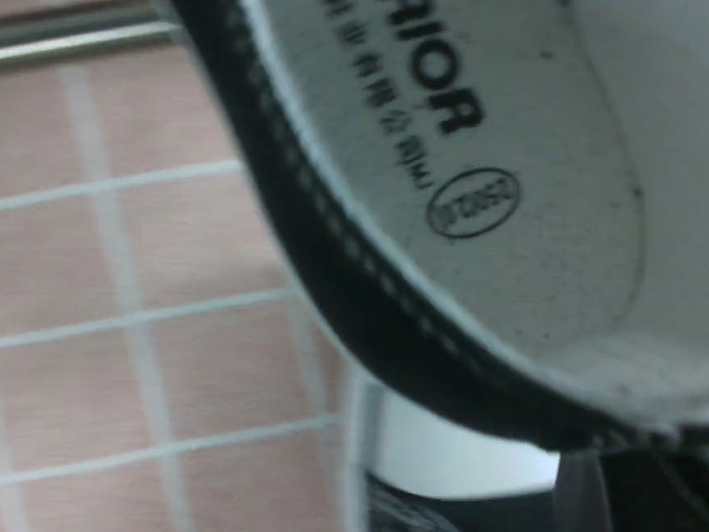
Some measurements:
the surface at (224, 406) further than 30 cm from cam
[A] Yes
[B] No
B
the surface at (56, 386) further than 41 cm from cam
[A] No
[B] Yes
A
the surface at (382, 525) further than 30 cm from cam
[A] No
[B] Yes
A
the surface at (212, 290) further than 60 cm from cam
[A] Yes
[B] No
B
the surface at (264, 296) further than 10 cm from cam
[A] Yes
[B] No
A
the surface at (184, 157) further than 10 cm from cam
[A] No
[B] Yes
B
